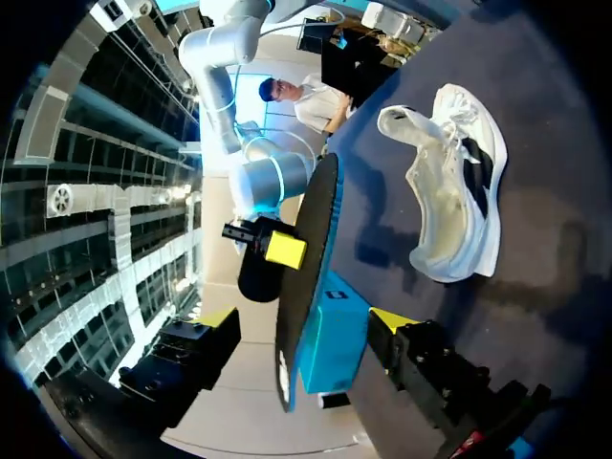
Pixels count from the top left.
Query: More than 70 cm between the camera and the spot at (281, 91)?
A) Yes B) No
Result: A) Yes
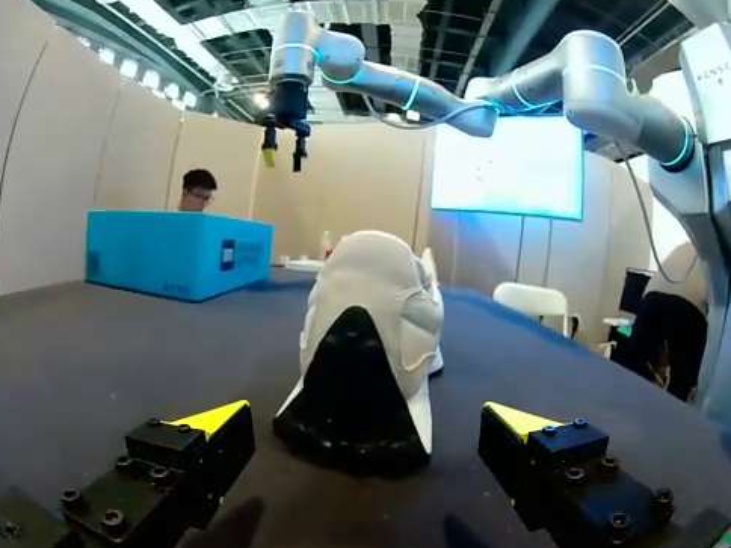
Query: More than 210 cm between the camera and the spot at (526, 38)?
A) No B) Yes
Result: B) Yes
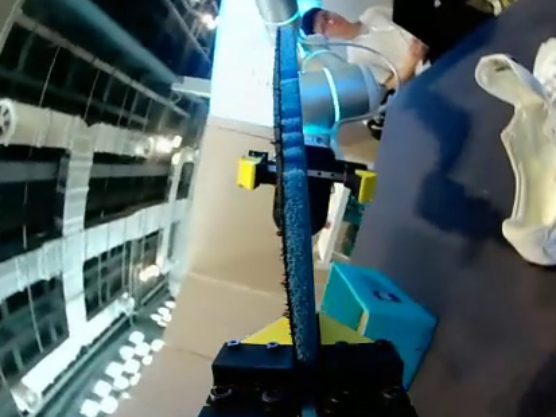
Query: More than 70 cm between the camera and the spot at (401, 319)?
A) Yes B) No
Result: B) No
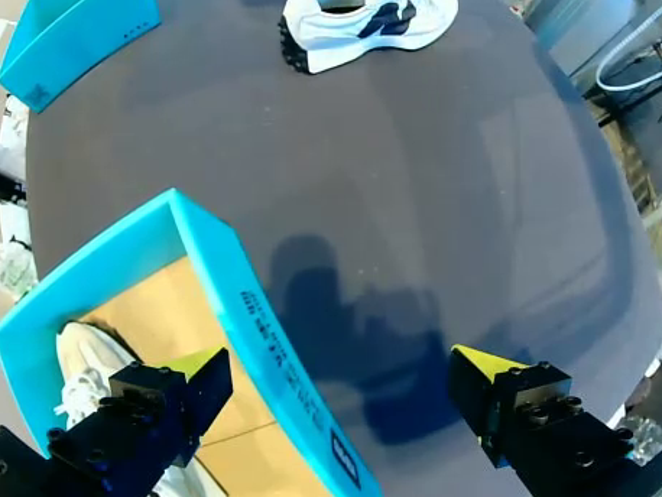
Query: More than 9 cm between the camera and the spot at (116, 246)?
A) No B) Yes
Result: B) Yes
